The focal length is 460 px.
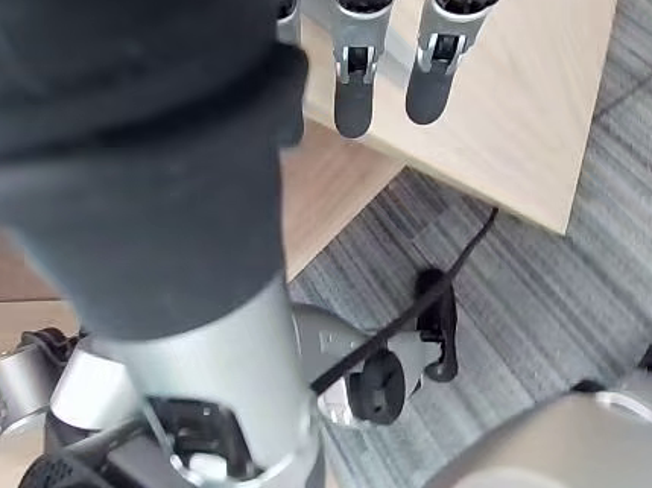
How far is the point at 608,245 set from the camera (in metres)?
0.689

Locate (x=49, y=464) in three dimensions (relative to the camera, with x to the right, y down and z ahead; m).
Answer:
(-0.134, 0.106, 0.216)

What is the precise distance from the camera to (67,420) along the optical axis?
12.87 inches

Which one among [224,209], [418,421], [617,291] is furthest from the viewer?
[418,421]

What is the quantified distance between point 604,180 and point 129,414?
698 millimetres

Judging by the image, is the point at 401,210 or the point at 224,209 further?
the point at 401,210

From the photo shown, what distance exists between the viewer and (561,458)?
21.4 cm

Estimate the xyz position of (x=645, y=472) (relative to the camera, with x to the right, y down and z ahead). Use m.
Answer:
(0.154, 0.110, 0.231)

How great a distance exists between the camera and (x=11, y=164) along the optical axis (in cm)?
4.7

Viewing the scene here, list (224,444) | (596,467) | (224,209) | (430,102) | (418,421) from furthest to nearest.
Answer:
(418,421) → (596,467) → (430,102) → (224,444) → (224,209)

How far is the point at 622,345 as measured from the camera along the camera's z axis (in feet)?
2.196

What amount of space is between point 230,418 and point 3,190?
8.4 centimetres

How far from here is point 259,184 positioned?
2.56 inches

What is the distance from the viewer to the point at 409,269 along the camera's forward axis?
84.9cm

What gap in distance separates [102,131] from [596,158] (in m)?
0.792

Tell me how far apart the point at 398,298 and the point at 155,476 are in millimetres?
685

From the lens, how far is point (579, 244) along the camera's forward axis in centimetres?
70.8

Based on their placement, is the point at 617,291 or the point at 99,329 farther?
the point at 617,291

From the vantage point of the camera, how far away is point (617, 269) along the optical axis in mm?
681

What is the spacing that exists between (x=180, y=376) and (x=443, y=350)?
0.659 m

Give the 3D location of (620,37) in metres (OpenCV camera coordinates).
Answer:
(0.438, -0.309, 0.705)

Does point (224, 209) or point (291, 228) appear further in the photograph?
point (291, 228)

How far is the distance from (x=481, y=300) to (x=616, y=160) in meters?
0.285
